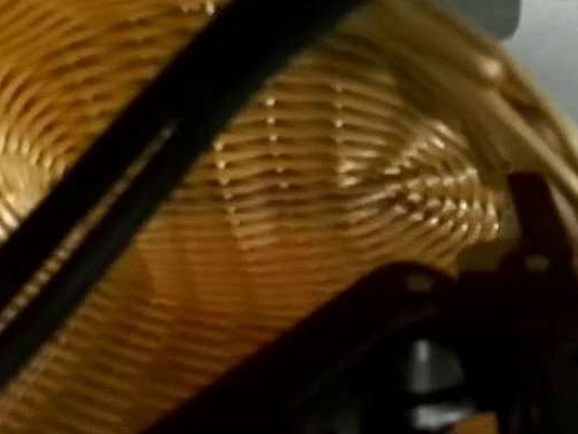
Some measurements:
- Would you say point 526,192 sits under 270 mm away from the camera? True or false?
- true
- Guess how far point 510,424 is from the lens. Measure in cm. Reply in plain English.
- From the lens, point 510,424 is about 10.5 cm away.
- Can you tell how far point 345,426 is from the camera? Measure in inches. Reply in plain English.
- From the viewpoint of this photo, point 345,426 is 4.1 in away.
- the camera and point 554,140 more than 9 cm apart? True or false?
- true
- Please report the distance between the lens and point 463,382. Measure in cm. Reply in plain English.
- From the lens, point 463,382 is about 12.2 cm away.
